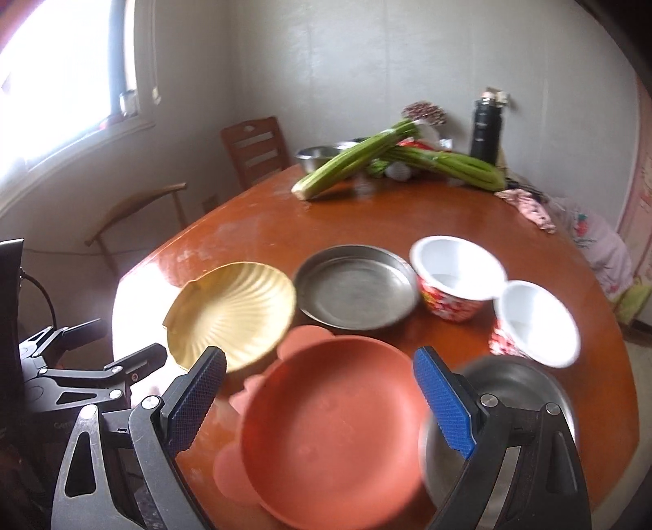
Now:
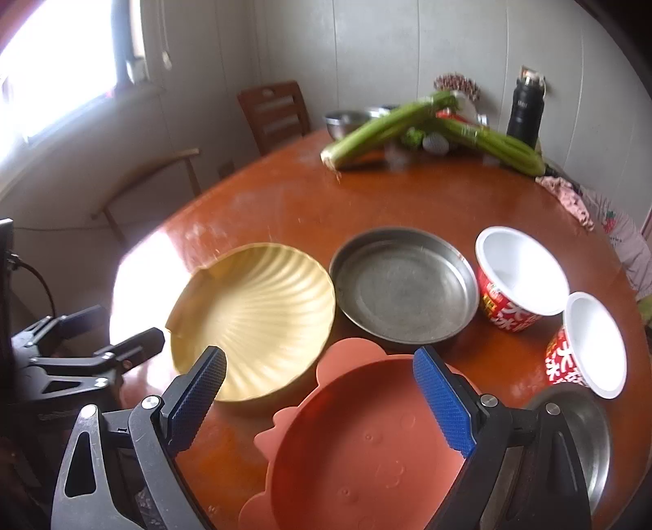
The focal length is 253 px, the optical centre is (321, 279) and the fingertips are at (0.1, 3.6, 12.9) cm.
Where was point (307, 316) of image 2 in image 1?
[274, 315]
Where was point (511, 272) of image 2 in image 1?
[450, 271]
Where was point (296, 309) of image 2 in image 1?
[266, 311]
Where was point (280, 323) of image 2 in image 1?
[253, 321]
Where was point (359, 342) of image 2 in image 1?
[312, 328]
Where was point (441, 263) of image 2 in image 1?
[389, 271]
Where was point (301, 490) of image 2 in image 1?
[268, 447]
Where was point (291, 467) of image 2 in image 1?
[258, 424]
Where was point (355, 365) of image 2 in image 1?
[309, 344]
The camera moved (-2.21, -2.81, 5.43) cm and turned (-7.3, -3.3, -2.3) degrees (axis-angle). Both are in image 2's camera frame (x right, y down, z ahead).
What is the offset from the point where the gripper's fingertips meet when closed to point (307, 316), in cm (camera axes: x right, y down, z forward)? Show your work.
Match in image 1: (274, 315)
Lens distortion: small
With the camera's turn undone = (274, 315) rotated by (7.3, 3.3, 2.3) degrees = (289, 281)
Parallax in y = 281 - 316 = -35 px
Pixels from centre = 281 - 279 = 2 px
Depth = (focal length * move down - pixels from centre * move ahead) / parallax = (253 * (-2.81) - 2 * 5.43) / (-35) = (-710.93 - 10.86) / (-35) = -721.79 / (-35) = 20.6 cm
Right of the camera = (x - centre x) * depth / focal length = (307 - 321) * 20.6 / 253 = -1.1 cm
Down from the camera = (y - centre y) * depth / focal length = (316 - 279) * 20.6 / 253 = 3.0 cm
From the fingertips = (right, down, depth) - fingertips = (-1.1, 3.0, 20.6) - (0.1, 3.6, 12.9) = (-1.2, -0.6, 7.7) cm
Would the fingertips close on that exact spot? no
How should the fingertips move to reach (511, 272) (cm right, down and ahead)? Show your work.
Match in image 1: (450, 271)
Lens distortion: too large to triangulate
Depth ~ 21.8 cm
Right of the camera ~ 20.7 cm
Down from the camera ~ -0.7 cm
From the fingertips = (right, down, depth) - fingertips = (20.7, -0.7, 21.8) - (0.1, 3.6, 12.9) = (20.6, -4.3, 8.9) cm
Would the fingertips close on that exact spot? no
